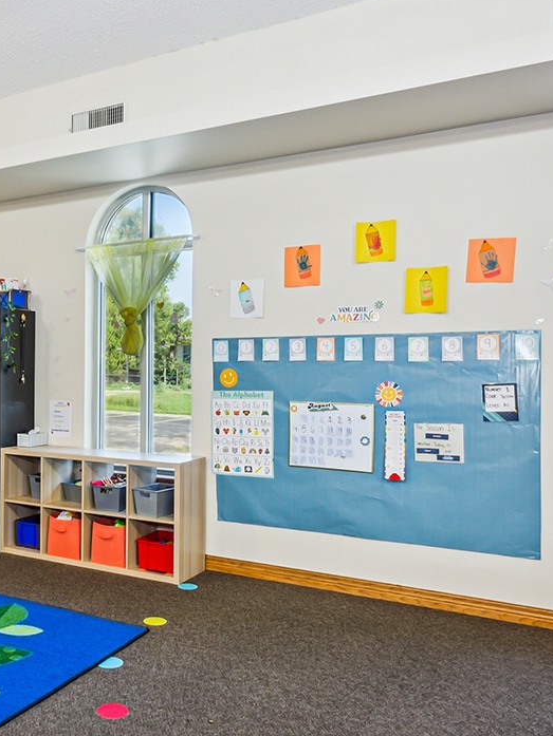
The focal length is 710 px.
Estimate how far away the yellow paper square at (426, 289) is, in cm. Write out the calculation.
Opposite edges: (426, 267), (426, 313)
Physical size: about 25.8 cm
Size in pixels = 313 - 267 = 46 px
Depth = focal length * physical size / size in pixels = 710 * 25.8 / 46 = 398.2 cm
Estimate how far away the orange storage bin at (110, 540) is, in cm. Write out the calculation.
Opposite edges: (108, 518), (108, 566)
Physical size: about 31.0 cm
Size in pixels = 566 - 518 = 48 px
Depth = focal length * physical size / size in pixels = 710 * 31.0 / 48 = 458.5 cm
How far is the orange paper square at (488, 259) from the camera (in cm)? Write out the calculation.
Opposite edges: (467, 259), (514, 259)
Physical size: about 25.5 cm
Size in pixels = 514 - 467 = 47 px
Depth = focal length * physical size / size in pixels = 710 * 25.5 / 47 = 385.2 cm
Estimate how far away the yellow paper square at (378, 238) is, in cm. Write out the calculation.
Opposite edges: (375, 221), (375, 262)
Physical size: about 23.6 cm
Size in pixels = 262 - 221 = 41 px
Depth = focal length * physical size / size in pixels = 710 * 23.6 / 41 = 408.7 cm
